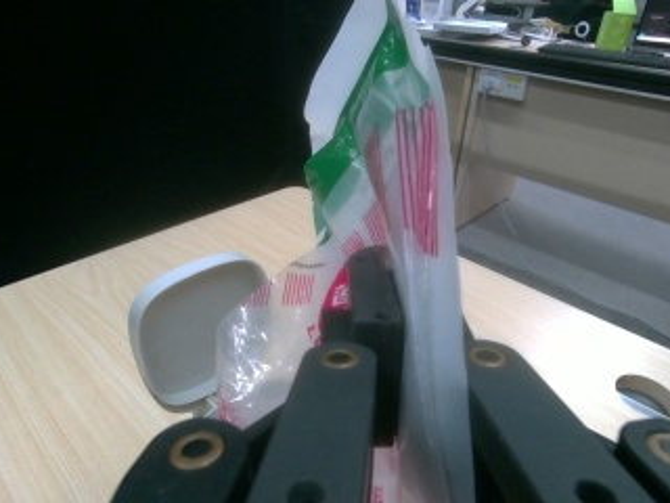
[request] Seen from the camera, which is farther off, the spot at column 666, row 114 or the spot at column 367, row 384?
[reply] the spot at column 666, row 114
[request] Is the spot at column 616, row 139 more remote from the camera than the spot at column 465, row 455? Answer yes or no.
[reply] yes
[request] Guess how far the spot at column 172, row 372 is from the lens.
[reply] 22.9 cm
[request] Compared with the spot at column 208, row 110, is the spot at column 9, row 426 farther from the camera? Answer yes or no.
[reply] no
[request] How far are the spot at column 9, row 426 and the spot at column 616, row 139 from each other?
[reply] 165.0 cm
